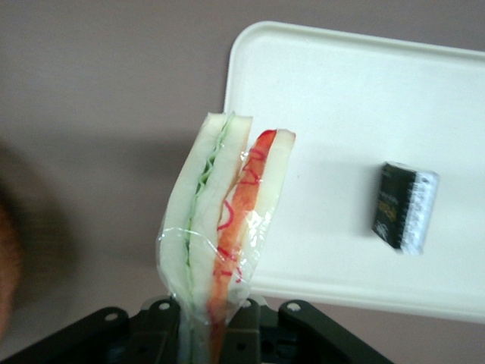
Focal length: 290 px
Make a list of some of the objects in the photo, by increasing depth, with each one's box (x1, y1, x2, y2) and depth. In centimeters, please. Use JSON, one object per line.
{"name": "small black box", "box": [372, 162, 439, 254], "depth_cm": 24.8}
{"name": "white tray", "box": [224, 22, 485, 322], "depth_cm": 28.5}

